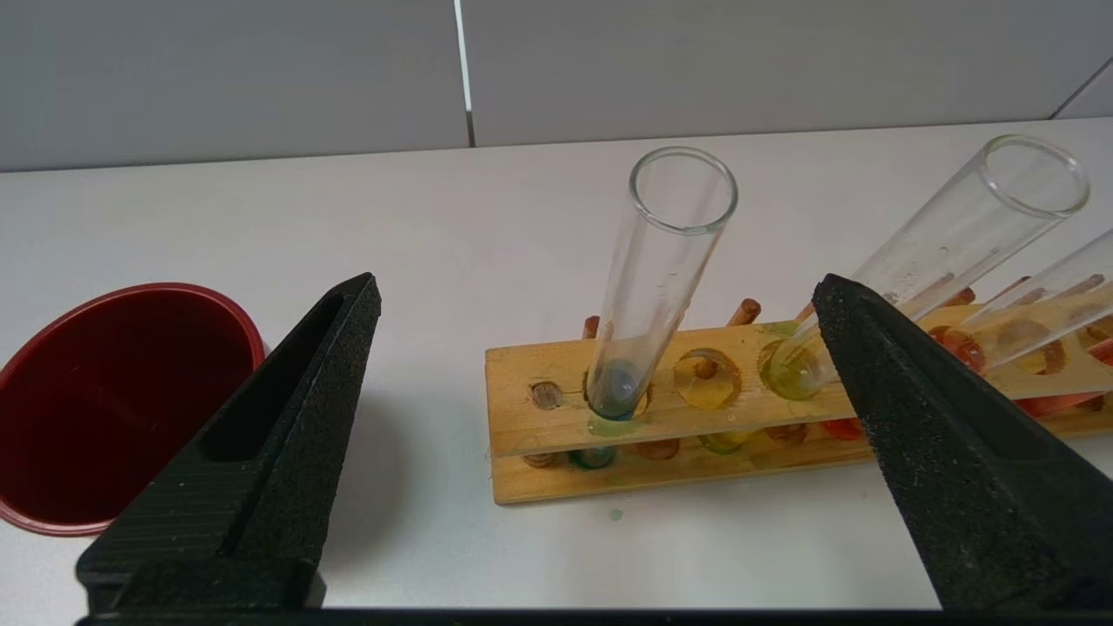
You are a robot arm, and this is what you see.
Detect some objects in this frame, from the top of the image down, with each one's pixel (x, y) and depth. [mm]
clear glass test tube: [1016, 188], 107 mm
clear glass test tube: [682, 200], 108 mm
wooden test tube rack: [707, 381], 189 mm
dark red cup: [97, 402], 200 mm

